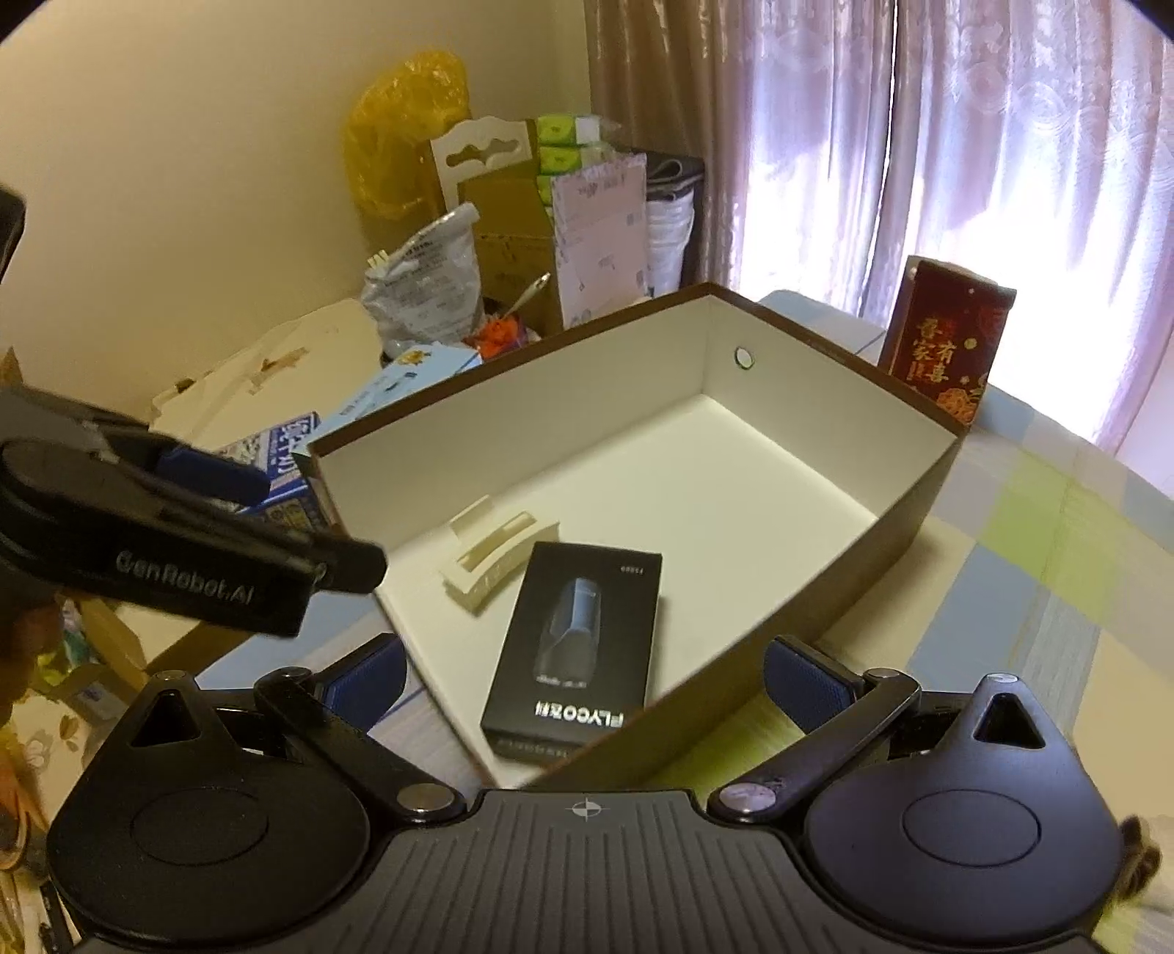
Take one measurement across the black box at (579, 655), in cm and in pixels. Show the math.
Actual span ≈ 7.9 cm
Edge pixels: (503, 646), (649, 665)
Apparent span = √((649 − 503)² + (665 − 646)²) = 147 px
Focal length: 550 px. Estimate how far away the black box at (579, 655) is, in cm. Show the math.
Depth = focal length × actual span / apparent span = 550 × 7.9 / 147 = 29.6 cm
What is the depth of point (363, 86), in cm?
110.6
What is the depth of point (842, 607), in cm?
31.4
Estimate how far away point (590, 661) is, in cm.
28.0
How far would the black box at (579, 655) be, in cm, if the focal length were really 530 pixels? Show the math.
Depth = focal length × actual span / apparent span = 530 × 7.9 / 147 = 28.5 cm
